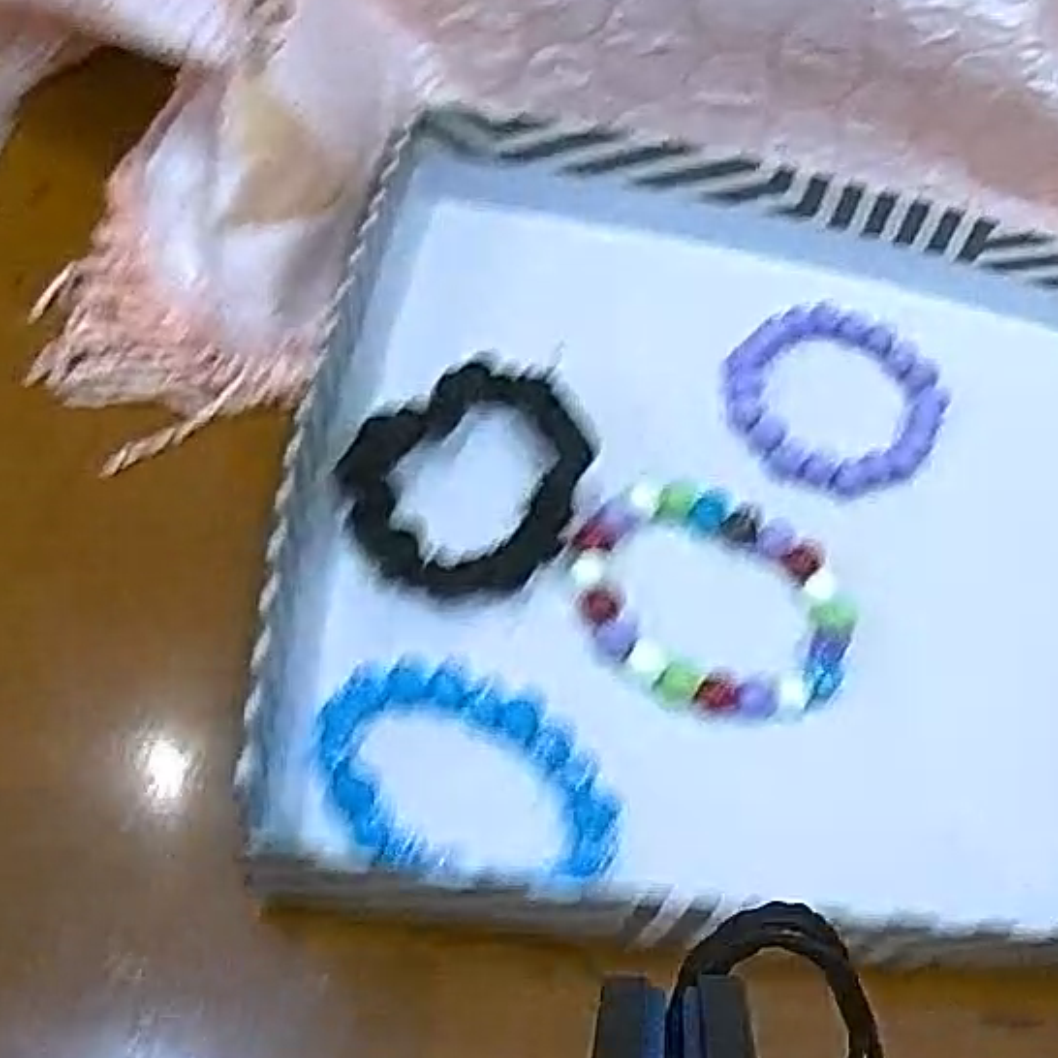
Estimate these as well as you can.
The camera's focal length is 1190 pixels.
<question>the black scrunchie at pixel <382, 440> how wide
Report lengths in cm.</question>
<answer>6.3 cm</answer>
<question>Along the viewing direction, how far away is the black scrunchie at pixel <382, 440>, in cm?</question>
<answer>27.9 cm</answer>
